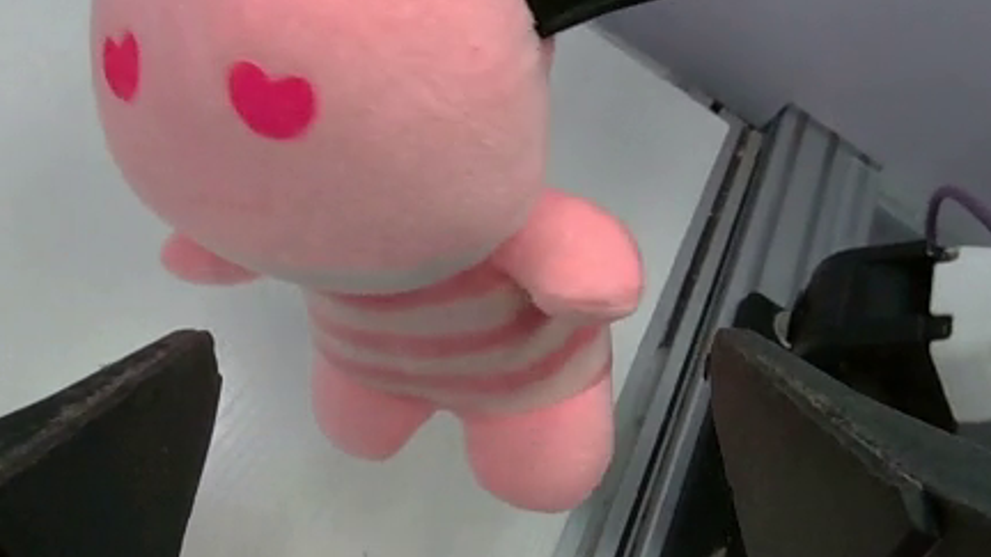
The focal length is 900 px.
Operator: Which side border of the image, left or right, has less space between it and the pink plush toy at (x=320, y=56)?
Robot: left
Operator: Would tapping the pink plush toy from the left move it closer to the middle of the image?
Robot: yes
